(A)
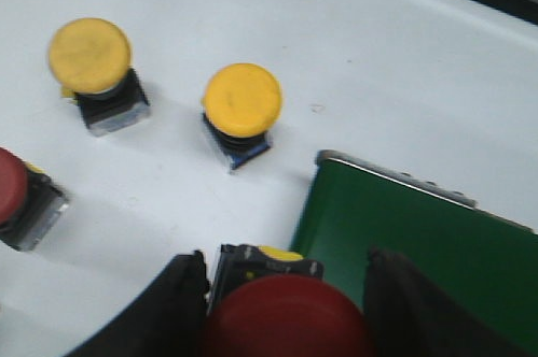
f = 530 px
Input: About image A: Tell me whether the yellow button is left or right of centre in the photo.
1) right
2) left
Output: 2) left
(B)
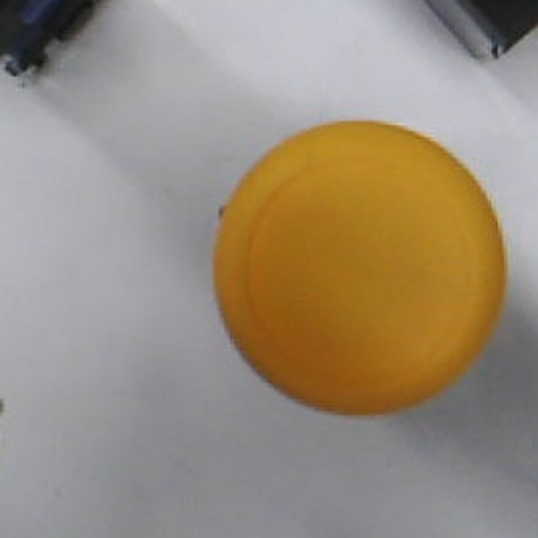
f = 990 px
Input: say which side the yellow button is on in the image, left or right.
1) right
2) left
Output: 1) right
